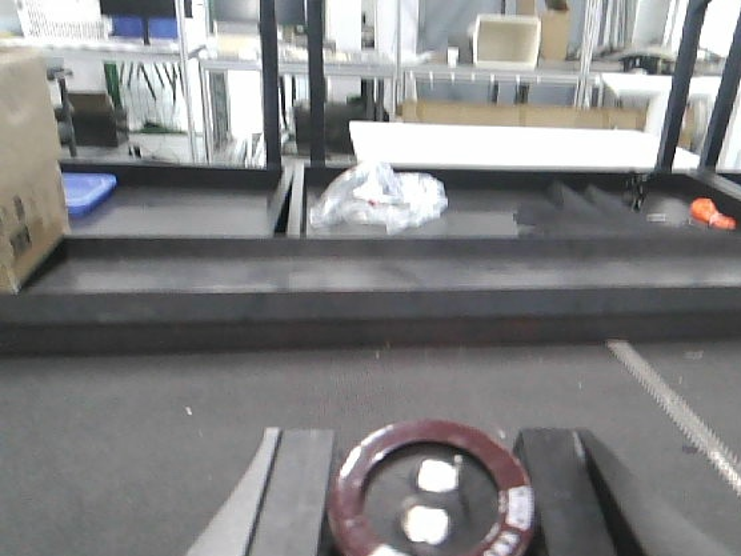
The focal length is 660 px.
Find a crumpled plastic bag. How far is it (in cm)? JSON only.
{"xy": [380, 199], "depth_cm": 143.7}
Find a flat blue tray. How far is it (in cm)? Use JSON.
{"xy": [84, 194], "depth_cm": 140.6}
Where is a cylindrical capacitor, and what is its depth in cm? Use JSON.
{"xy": [429, 512], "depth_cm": 9.6}
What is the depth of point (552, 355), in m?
0.799
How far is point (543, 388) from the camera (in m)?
0.729
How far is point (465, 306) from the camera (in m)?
0.789
